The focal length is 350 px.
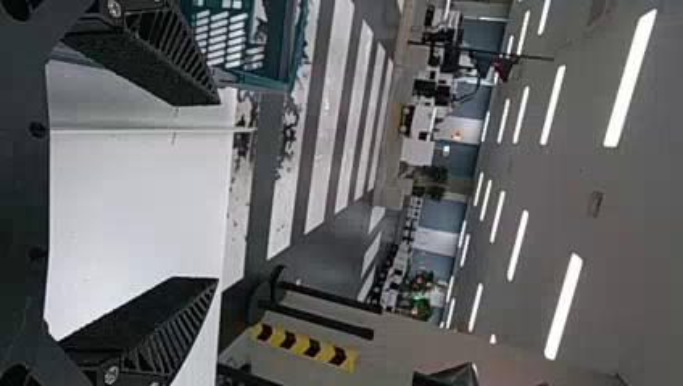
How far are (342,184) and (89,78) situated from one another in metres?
3.953

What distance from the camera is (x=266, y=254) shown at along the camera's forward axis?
2.587 metres

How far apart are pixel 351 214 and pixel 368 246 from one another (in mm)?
2249

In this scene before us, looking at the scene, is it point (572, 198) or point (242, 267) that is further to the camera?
point (572, 198)

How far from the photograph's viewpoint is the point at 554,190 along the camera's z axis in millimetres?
4794

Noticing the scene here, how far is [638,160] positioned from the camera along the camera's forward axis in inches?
115.02

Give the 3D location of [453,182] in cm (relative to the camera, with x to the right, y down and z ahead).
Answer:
(412.4, -32.7, 1289.6)

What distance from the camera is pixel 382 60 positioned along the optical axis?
16.845ft

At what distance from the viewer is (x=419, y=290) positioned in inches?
408.66

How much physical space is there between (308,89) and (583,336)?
3336 millimetres

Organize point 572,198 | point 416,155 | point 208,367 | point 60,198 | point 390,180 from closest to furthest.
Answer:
1. point 60,198
2. point 208,367
3. point 572,198
4. point 390,180
5. point 416,155

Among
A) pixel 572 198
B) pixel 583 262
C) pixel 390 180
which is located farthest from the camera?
pixel 390 180

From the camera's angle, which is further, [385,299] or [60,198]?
[385,299]

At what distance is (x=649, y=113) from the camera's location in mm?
2901

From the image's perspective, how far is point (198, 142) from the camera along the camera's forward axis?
52.0cm

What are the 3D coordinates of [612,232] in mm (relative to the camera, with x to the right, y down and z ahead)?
(2421, 368, 3089)

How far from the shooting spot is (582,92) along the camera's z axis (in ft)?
14.778

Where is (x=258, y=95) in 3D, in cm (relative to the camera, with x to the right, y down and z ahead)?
(-49.2, -56.8, 206.4)

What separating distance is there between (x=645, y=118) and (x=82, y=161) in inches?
153.95

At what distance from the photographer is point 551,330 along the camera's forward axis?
3845 millimetres

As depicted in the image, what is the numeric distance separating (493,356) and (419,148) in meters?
6.492

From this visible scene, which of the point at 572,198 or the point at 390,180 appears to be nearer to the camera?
the point at 572,198

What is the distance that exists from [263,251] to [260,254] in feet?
0.175
